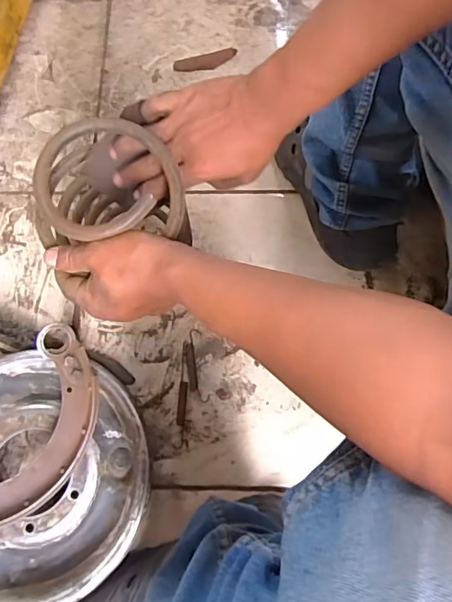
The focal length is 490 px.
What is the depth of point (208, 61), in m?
0.815
